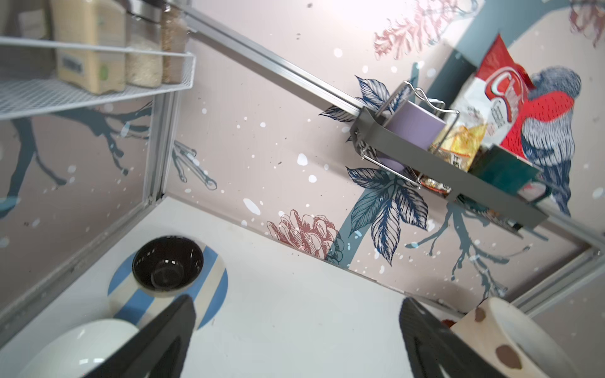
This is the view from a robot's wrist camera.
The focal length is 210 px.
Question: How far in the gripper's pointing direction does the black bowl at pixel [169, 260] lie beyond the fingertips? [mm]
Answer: roughly 250 mm

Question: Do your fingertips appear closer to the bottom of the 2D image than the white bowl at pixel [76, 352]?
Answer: no

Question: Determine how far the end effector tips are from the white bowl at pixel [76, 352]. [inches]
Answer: roughly 14.5 in

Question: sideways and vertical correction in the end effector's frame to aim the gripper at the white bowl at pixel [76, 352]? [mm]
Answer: left: 284 mm / down: 214 mm

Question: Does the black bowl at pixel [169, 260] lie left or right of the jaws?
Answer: left

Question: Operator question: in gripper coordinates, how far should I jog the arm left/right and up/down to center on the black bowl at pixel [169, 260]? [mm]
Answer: left: 257 mm / down: 228 mm

